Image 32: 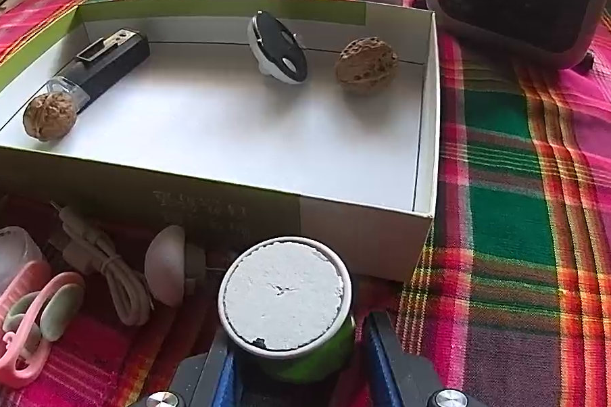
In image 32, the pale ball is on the left.
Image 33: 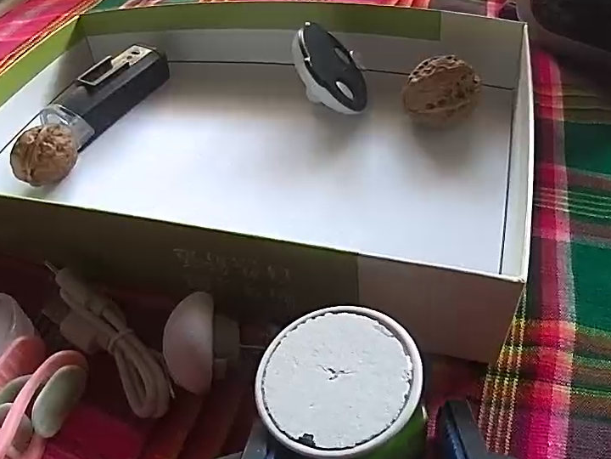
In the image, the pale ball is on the left.
